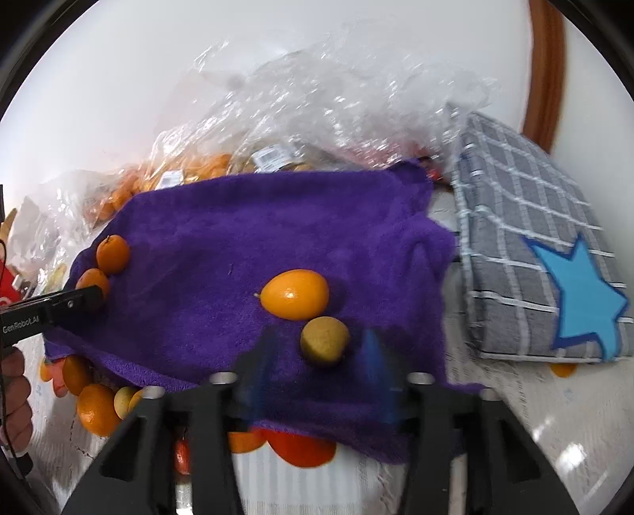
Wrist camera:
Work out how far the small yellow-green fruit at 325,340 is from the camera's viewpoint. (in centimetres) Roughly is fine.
approximately 12 cm
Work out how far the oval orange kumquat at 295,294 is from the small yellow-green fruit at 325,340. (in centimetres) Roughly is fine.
approximately 3 cm
